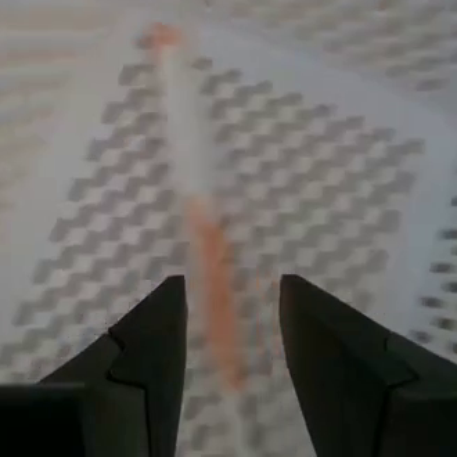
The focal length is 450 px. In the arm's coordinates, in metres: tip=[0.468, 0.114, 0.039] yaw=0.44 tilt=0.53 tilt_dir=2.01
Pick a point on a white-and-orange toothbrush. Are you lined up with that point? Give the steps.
White-and-orange toothbrush: at (205, 244)
Going straight down, the gripper lands at: (220, 291)
Offset right in the picture: about -0.005 m
Offset up in the picture: about 0.016 m
Picture right, in the arm's axes = (cos(yaw), sin(yaw)) = (cos(0.44), sin(0.44)) = (0.905, 0.426)
Picture up, in the arm's axes = (-sin(yaw), cos(yaw)) = (-0.426, 0.905)
Move = offset right * picture right + offset up * picture up = -0.005 * (0.905, 0.426) + 0.016 * (-0.426, 0.905) = (-0.011, 0.012) m
New position = tip + move = (0.468, 0.114) + (-0.011, 0.012) = (0.457, 0.126) m
Distance to move = sqrt((-0.011)^2 + 0.012^2) = 0.016 m
Lined up (within 0.02 m)? 0.016 < 0.02, so yes
